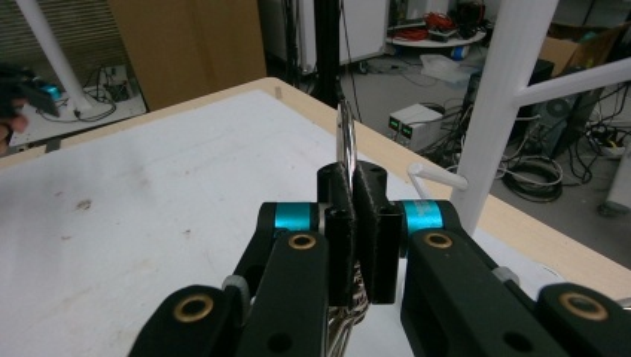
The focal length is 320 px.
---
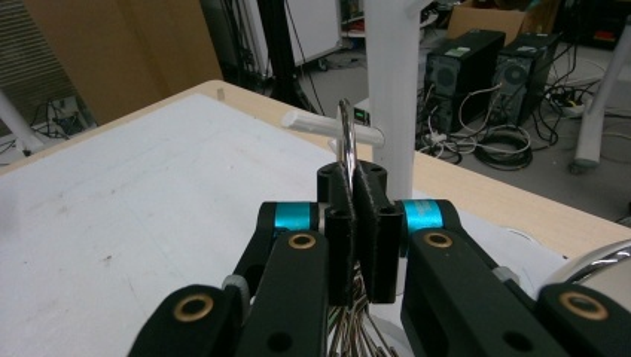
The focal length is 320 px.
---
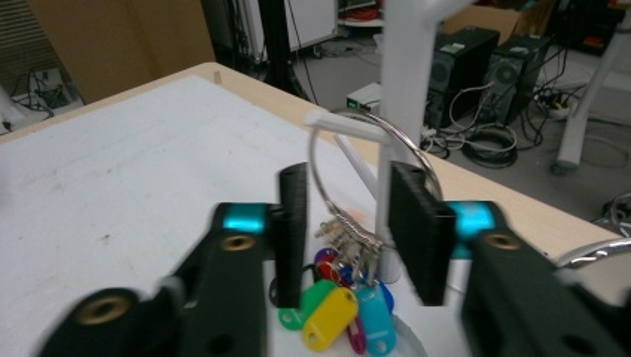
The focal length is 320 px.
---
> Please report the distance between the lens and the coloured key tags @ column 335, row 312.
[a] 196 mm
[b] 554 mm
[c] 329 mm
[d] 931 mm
a
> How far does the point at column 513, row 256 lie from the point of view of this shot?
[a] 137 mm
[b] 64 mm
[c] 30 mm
b
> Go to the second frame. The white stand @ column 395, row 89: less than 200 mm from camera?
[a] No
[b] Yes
b
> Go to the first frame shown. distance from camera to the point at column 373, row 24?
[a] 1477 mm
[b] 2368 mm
b
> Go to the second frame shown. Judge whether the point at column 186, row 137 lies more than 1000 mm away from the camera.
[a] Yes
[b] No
b
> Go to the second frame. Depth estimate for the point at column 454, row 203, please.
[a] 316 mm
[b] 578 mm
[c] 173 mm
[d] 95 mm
a
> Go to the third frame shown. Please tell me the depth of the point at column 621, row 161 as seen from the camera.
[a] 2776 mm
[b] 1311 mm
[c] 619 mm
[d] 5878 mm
b
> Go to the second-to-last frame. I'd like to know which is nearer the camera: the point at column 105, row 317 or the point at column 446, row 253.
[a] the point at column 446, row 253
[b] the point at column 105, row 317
a
